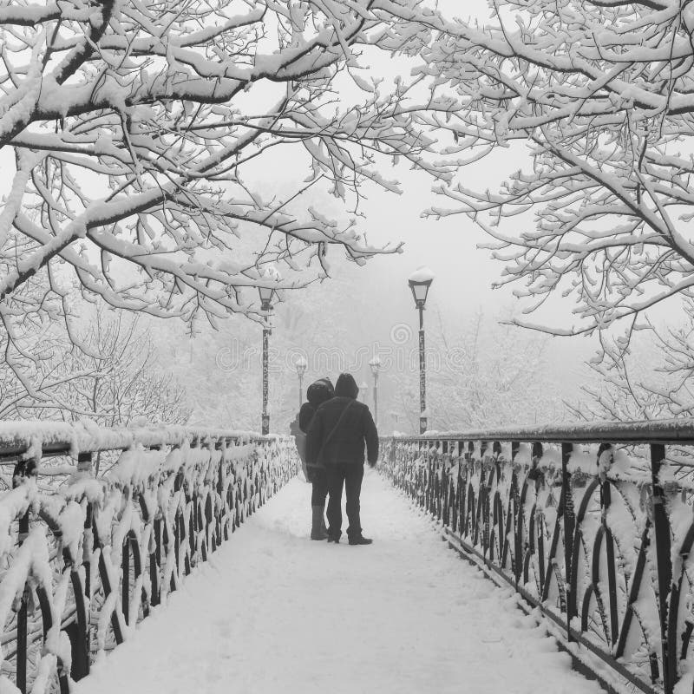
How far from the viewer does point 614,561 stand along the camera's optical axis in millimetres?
2846

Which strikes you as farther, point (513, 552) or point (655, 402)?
point (655, 402)

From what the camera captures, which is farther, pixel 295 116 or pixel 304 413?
pixel 304 413

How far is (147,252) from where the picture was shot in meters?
6.66

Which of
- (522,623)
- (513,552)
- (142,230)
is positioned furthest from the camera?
(142,230)

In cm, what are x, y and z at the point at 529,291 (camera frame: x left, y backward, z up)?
(-172, -656, 52)

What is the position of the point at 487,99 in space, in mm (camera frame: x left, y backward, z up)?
(-1173, -5832, 2074)

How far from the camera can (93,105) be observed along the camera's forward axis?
4.75 metres

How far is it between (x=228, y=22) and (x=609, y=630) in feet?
15.5

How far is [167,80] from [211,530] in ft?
11.2

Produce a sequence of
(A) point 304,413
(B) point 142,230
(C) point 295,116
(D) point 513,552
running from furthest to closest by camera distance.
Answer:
(A) point 304,413, (B) point 142,230, (C) point 295,116, (D) point 513,552

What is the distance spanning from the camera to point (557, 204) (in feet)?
23.0

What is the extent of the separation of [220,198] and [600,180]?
3.71 meters

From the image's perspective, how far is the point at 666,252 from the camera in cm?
577

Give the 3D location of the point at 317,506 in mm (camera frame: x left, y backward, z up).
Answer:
(330, -7680, -1755)

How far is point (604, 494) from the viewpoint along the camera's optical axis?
112 inches

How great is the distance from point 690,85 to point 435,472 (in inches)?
193

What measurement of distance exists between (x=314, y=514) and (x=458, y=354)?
2813cm

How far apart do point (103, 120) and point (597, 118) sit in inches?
186

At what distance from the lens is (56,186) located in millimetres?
8945

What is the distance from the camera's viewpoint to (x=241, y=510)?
7.88 m

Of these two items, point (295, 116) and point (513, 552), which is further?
point (295, 116)

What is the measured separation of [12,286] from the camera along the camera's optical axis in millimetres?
5945
